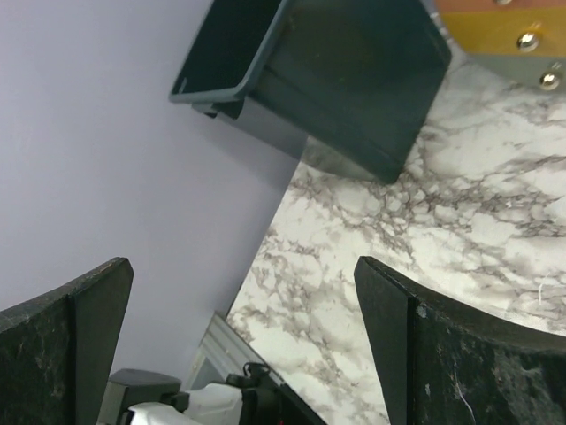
From the camera's viewpoint, the farther of the surface at (487,222) and the surface at (277,217) is the surface at (277,217).
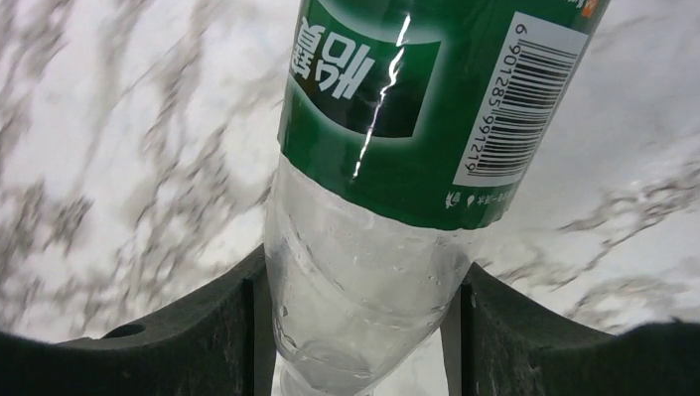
From the camera's viewpoint, the farther of the surface at (185,197) and the surface at (364,191) is the surface at (185,197).
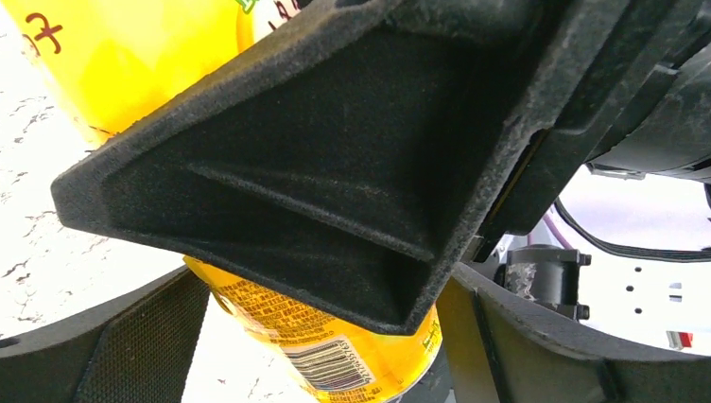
From the camera's viewpoint, the farther of the surface at (421,131) and the surface at (497,316) is the surface at (497,316).
